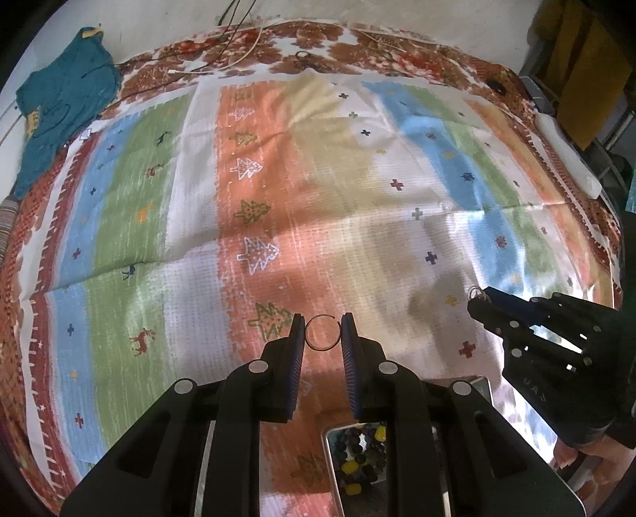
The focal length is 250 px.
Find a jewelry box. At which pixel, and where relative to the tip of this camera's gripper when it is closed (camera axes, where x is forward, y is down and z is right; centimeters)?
(358, 469), offset (2.3, 14.5, 3.1)

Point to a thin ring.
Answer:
(323, 333)

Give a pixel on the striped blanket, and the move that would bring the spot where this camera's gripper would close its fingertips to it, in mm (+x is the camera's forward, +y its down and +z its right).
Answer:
(191, 223), offset (120, -80, -151)

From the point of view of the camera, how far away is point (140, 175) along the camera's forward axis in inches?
10.60

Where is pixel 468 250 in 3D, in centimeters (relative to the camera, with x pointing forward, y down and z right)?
(27.7, -1.5, 19.0)

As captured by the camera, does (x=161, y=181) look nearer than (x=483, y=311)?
No

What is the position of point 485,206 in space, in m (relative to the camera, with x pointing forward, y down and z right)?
(0.313, -0.088, 0.256)

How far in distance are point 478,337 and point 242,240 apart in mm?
279

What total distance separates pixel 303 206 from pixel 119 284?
23.2cm

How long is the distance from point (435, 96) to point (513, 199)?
0.349 metres

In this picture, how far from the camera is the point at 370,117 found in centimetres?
37.3

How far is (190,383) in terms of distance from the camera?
2.48 inches

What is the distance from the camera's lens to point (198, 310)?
0.211m

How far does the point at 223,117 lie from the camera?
330mm

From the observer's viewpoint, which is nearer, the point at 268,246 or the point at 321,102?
the point at 268,246

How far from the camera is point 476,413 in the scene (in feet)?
0.165

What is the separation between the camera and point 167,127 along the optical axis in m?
0.315

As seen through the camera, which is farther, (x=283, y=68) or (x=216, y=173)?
(x=283, y=68)

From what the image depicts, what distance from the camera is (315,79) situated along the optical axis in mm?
398

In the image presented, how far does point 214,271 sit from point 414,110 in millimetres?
480
